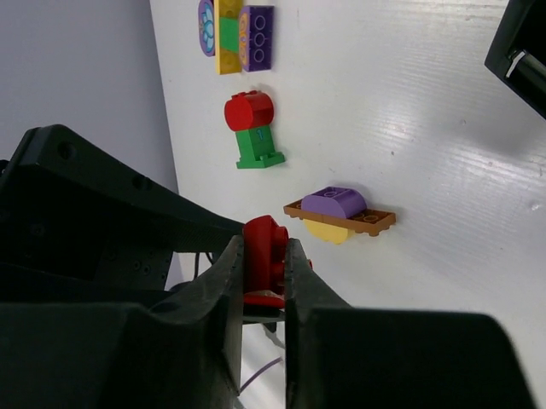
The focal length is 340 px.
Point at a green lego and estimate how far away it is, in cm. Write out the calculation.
Position in the image: (257, 146)
Edges: (253, 129), (261, 167)
Apparent span = √((261 − 253)² + (167 − 129)²) = 39 px
Physical span ≈ 4.7 cm
Depth = focal length × physical span / apparent span = 340 × 4.7 / 39 = 41.0 cm
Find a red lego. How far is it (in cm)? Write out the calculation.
Position in the image: (249, 110)
Edges: (244, 92), (253, 128)
Apparent span = √((253 − 244)² + (128 − 92)²) = 37 px
Physical span ≈ 4.2 cm
Depth = focal length × physical span / apparent span = 340 × 4.2 / 37 = 38.6 cm
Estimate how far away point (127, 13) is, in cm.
58.8
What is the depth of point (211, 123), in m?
0.528
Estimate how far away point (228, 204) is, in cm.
57.4
